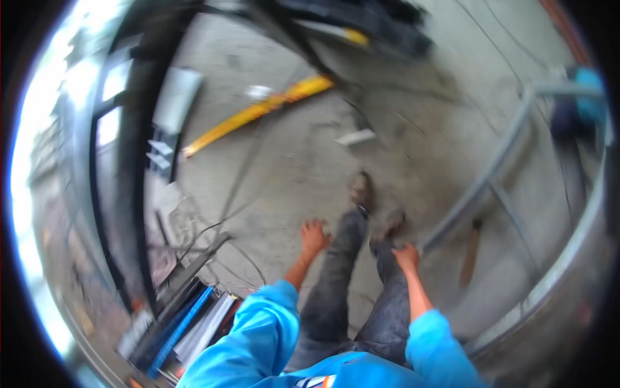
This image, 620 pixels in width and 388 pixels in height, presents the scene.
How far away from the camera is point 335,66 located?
729 millimetres

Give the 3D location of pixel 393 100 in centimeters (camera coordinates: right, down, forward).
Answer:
(33.0, -38.7, 74.3)

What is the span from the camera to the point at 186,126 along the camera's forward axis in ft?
3.23

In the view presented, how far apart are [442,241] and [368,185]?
1.697 feet

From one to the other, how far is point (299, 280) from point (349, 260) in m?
0.20

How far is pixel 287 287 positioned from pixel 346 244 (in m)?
0.28

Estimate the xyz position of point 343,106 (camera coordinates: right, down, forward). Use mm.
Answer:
(117, -368, 803)

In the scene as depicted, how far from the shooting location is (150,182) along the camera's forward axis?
1133mm

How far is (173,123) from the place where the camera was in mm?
946

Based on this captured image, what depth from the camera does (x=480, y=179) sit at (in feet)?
2.24

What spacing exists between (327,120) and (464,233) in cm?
91.1

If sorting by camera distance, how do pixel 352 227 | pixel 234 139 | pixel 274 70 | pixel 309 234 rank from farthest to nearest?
pixel 234 139
pixel 274 70
pixel 352 227
pixel 309 234

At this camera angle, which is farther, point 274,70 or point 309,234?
point 274,70

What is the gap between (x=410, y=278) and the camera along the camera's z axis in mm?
441

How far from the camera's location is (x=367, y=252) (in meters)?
1.07

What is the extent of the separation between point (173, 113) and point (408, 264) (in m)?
1.39

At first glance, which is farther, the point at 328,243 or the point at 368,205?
the point at 368,205

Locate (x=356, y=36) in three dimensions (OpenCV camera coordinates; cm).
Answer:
(10.0, -38.7, 37.8)

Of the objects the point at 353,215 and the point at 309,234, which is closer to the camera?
the point at 309,234

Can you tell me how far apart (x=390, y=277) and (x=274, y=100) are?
33.53 inches

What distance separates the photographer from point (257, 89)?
0.84m

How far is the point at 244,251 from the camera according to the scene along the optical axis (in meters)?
1.22

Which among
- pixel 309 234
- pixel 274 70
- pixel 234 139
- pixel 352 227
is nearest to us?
pixel 309 234
